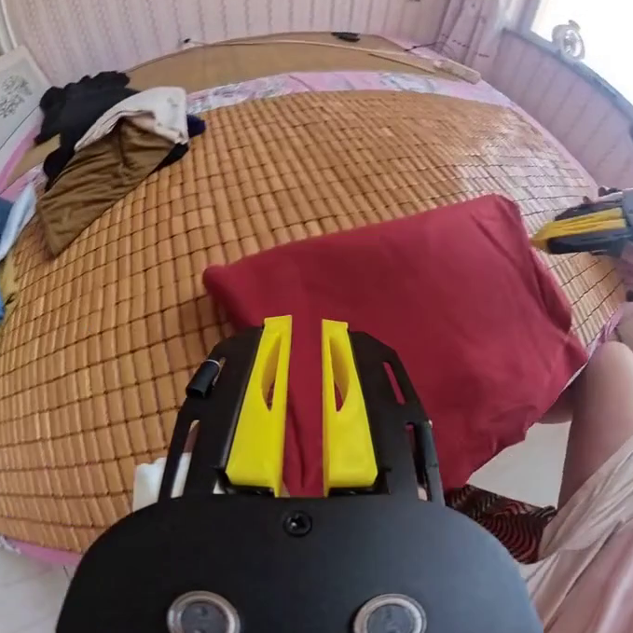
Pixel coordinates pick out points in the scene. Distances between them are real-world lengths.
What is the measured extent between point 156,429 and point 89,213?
400mm

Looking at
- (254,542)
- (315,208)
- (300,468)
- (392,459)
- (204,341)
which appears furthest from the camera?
(315,208)

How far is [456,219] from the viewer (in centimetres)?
31.6

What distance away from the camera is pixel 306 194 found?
38.8 centimetres

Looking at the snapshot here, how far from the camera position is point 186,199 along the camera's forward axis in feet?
1.206

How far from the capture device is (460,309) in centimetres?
28.9

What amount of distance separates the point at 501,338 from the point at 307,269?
25.7 cm

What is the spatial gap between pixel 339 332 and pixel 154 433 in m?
0.260

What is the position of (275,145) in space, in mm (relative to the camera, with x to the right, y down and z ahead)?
(-76, -325, 435)

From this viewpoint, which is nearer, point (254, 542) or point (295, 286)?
point (254, 542)

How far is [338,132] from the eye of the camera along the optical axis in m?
0.462

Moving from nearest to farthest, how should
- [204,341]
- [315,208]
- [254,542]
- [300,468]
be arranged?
1. [254,542]
2. [300,468]
3. [204,341]
4. [315,208]

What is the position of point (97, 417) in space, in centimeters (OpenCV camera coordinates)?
(-26.6, 12.3, 23.7)

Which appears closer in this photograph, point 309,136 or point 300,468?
point 300,468

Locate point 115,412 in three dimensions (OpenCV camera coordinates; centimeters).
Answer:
(-23.8, 11.4, 24.2)

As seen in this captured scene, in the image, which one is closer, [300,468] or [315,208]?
[300,468]

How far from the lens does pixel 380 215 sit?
38.1cm

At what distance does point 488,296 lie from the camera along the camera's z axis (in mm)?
296

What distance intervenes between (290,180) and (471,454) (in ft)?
1.530

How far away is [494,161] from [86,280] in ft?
2.844

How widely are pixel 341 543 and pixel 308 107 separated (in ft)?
2.321

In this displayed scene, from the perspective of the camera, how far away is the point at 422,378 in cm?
26.7

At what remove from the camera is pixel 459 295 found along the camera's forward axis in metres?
0.292
